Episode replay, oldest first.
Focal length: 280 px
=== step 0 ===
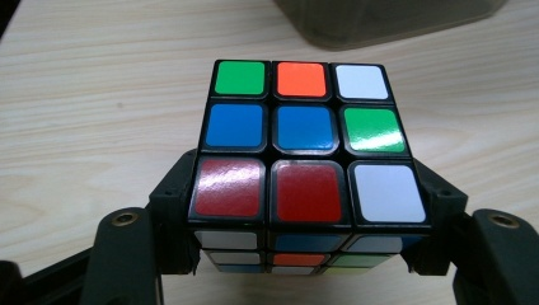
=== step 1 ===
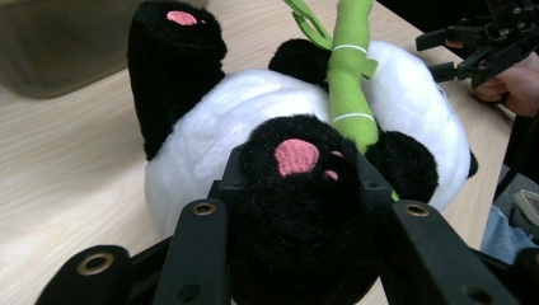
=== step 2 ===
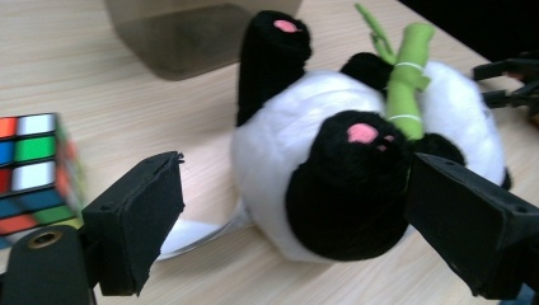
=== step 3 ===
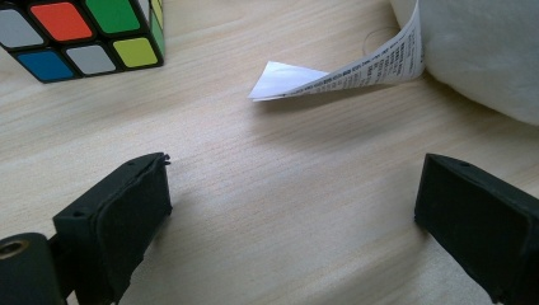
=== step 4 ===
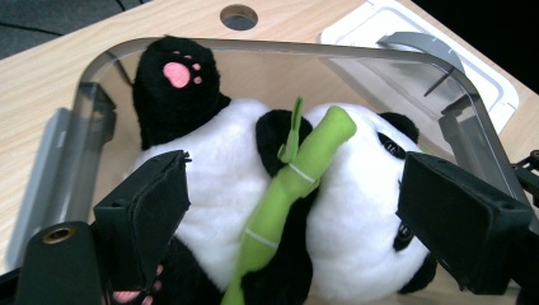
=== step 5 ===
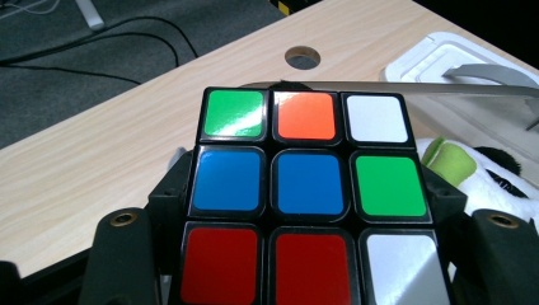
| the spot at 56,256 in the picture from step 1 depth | 156 mm |
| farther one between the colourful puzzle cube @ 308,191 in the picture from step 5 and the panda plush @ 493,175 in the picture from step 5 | The panda plush |
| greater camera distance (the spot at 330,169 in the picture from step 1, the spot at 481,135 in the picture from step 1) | The spot at 481,135 in the picture from step 1 |
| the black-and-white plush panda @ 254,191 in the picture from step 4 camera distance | 151 mm |
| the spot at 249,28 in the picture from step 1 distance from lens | 346 mm |
